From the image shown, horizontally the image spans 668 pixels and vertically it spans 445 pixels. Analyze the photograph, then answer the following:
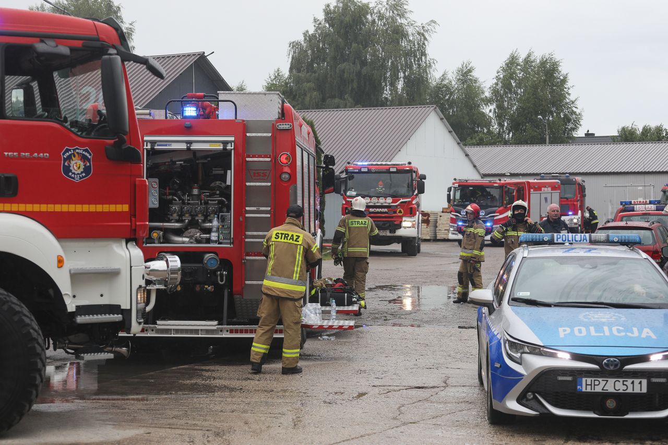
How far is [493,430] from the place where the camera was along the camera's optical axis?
6113 mm

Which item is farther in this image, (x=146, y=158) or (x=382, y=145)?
(x=382, y=145)

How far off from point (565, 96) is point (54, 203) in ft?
255

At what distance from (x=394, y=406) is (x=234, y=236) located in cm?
306

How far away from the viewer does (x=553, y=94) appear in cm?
7812

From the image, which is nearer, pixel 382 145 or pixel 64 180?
pixel 64 180

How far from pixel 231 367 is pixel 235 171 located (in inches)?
85.5

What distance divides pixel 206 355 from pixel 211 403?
2791mm

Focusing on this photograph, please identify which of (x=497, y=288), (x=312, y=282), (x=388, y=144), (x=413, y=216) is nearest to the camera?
(x=497, y=288)

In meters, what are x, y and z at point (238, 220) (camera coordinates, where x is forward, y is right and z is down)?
(9.04, -1.07, -0.02)

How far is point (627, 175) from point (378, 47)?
19.2 metres

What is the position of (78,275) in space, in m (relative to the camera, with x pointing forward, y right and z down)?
(6.15, -1.96, 0.41)

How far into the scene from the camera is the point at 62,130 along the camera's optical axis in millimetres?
6090

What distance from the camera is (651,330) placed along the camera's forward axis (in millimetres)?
5938

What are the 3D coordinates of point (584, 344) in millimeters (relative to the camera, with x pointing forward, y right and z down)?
(5742, 1791, 869)

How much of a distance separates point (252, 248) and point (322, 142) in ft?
114

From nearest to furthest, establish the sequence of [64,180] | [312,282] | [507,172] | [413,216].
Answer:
1. [64,180]
2. [312,282]
3. [413,216]
4. [507,172]

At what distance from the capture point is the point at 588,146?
58375mm

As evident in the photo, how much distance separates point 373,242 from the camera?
27031 mm

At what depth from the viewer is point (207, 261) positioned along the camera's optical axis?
29.4 ft

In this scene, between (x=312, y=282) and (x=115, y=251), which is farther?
(x=312, y=282)

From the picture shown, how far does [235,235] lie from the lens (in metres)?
9.06

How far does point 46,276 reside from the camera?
612 centimetres
